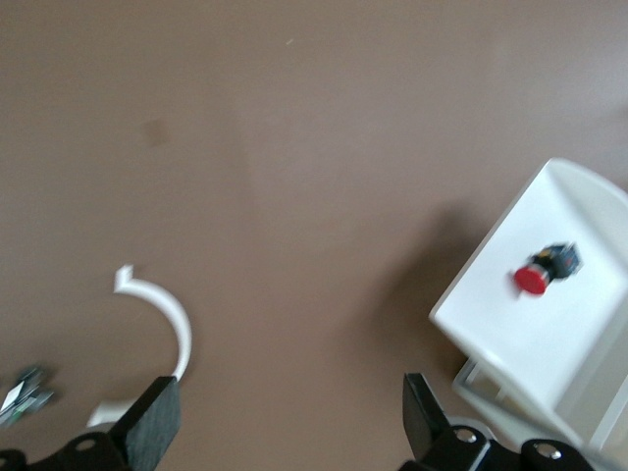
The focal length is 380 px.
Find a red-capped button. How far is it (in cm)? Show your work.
Location: (531, 279)
Edges: (526, 290), (536, 266)
Size in pixels = √((536 - 526)² + (290 - 266)²) = 26 px
Physical size ≈ 3.1 cm
Distance = focal length · physical size / size in pixels = 380 · 3.1 / 26 = 45.3 cm
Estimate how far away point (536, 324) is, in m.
0.476
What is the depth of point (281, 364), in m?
0.530
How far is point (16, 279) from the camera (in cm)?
43.5
